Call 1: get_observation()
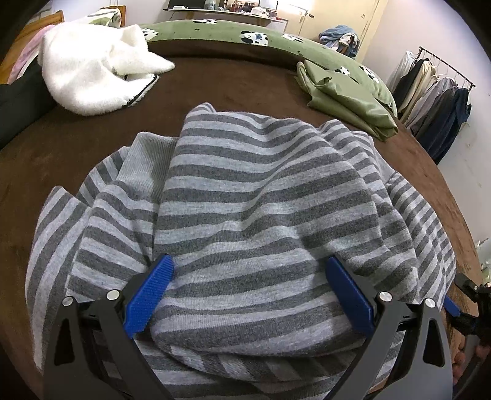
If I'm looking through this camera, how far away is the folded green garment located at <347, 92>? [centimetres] 34.0 cm from the camera.
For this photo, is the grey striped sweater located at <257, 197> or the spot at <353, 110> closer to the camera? The grey striped sweater located at <257, 197> is the nearer one.
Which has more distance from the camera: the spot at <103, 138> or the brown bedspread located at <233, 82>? It would be the brown bedspread located at <233, 82>.
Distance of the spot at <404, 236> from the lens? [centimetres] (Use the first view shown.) That's 10.1 cm.
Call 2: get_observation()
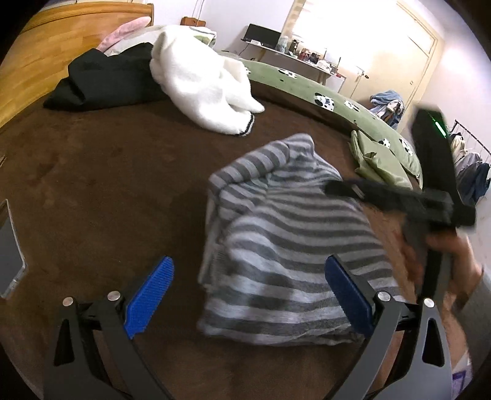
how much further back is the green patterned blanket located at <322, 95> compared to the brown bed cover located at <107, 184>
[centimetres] Something like 44.6 cm.
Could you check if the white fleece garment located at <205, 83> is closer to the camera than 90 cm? Yes
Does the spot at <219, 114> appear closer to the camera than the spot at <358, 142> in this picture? Yes
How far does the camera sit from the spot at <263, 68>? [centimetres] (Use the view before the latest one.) Maybe 48.4 cm.
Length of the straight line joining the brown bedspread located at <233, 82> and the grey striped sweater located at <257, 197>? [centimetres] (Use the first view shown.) Roughly 35.7 cm in a straight line.
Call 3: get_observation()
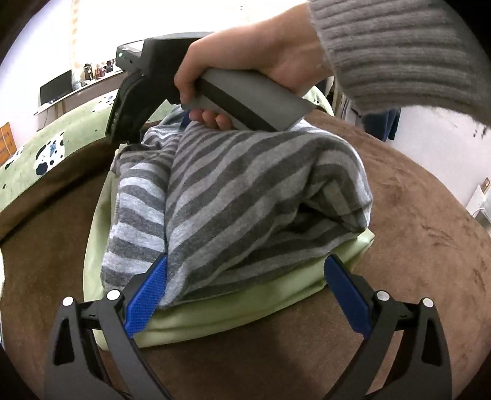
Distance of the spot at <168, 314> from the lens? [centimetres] The spot at <168, 314> sits about 11.0 cm away.
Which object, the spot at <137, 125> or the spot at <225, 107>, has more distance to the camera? The spot at <137, 125> is deeper.
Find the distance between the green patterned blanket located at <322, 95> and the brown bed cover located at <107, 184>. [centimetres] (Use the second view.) roughly 81.3 cm
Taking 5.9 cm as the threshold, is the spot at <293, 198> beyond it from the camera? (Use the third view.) Yes
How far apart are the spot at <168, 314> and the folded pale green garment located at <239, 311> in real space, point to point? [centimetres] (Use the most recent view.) They're about 5.2 cm apart.
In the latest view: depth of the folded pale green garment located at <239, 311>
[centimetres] Approximately 12.2 cm.
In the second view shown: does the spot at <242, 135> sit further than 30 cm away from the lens Yes
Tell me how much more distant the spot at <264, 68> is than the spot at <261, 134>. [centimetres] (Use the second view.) The gap is 19.3 cm.
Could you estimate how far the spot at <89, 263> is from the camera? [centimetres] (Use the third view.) 12.5 cm from the camera.
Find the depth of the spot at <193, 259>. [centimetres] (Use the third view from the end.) I'd estimate 10.6 cm.
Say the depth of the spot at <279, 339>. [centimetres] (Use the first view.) About 6.9 cm from the camera.
